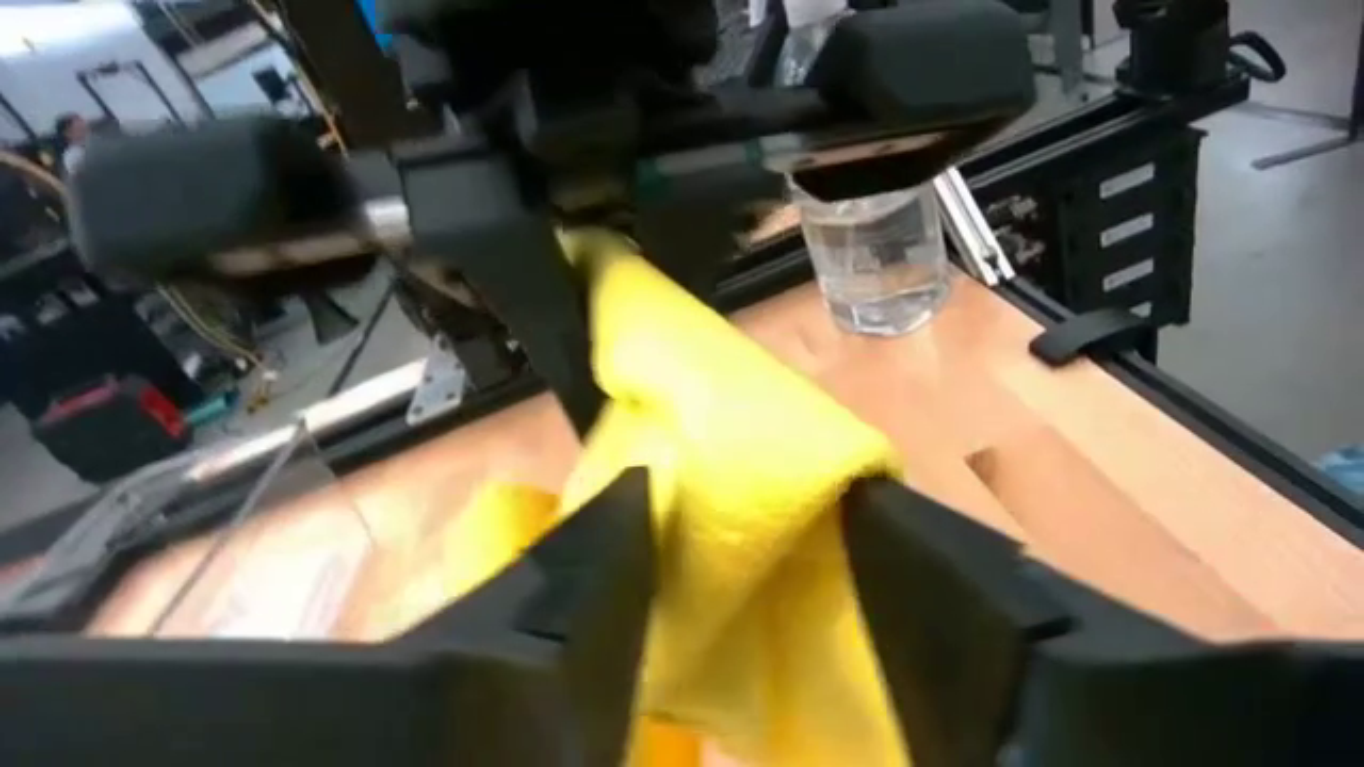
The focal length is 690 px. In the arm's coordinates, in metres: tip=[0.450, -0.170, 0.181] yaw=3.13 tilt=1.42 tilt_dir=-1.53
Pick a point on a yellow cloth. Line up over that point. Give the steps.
Yellow cloth: pixel (759, 678)
Spot straight below the gripper: (751, 511)
Offset right in the image ≈ -0.009 m
Offset up in the image ≈ -0.007 m
Image right, in the arm's axes = (cos(yaw), sin(yaw)) = (cos(3.13), sin(3.13)) = (-1.000, 0.012)
Image up, in the arm's axes = (-sin(yaw), cos(yaw)) = (-0.012, -1.000)
Move = offset right · image right + offset up · image up = -0.009 · (-1.000, 0.012) + (-0.007) · (-0.012, -1.000) = (0.009, 0.007) m
New position = tip + move = (0.450, -0.170) + (0.009, 0.007) = (0.459, -0.163) m
Length of the move = √(0.009² + 0.007²) = 0.011 m
Lined up before the move (within 0.02 m)? 0.011 < 0.02, so yes
